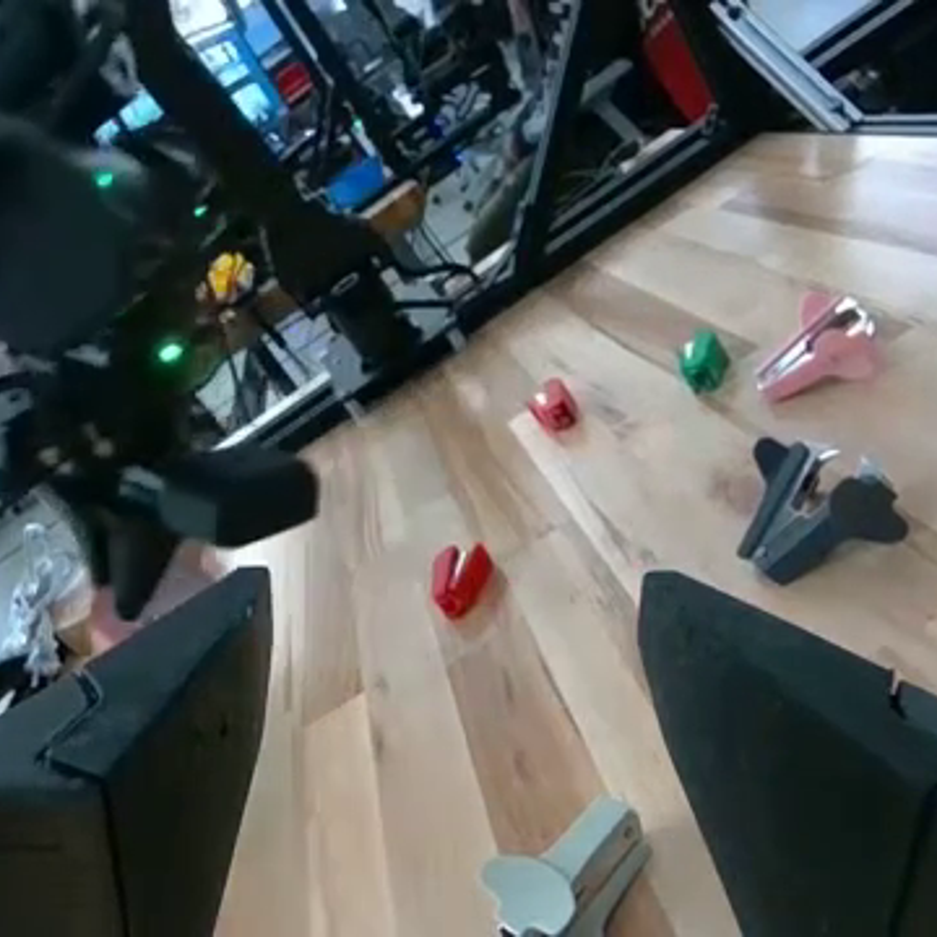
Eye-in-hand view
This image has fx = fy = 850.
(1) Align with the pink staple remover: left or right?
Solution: right
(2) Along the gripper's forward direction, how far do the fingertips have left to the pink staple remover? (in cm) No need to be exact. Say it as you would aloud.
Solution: twenty-eight centimetres
